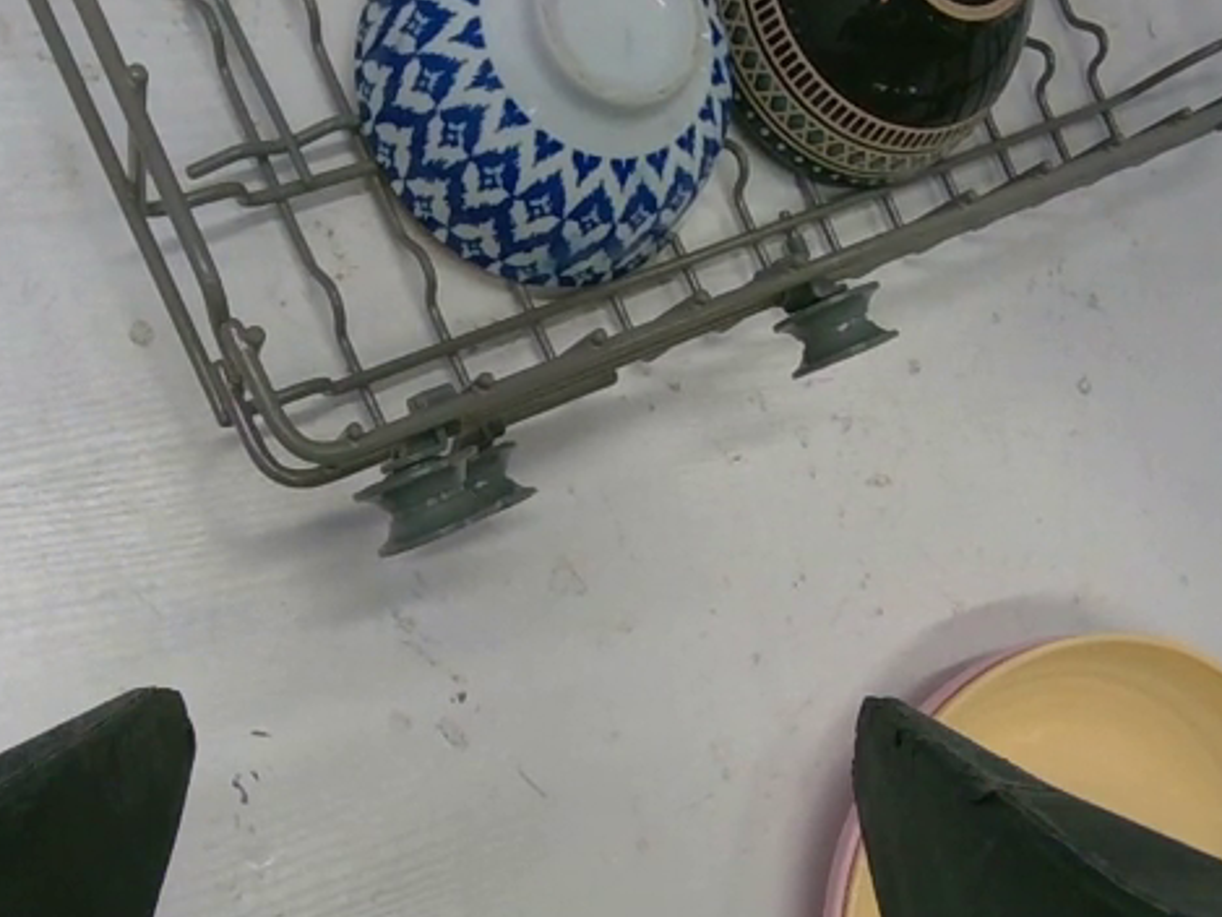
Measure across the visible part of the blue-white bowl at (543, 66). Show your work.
Real size ≈ 10.6 cm
Edges: (360, 117), (728, 117)
Size in the image = 728 - 360 = 368 px
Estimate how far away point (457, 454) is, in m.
0.25
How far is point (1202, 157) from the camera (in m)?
0.46
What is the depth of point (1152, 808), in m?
0.41
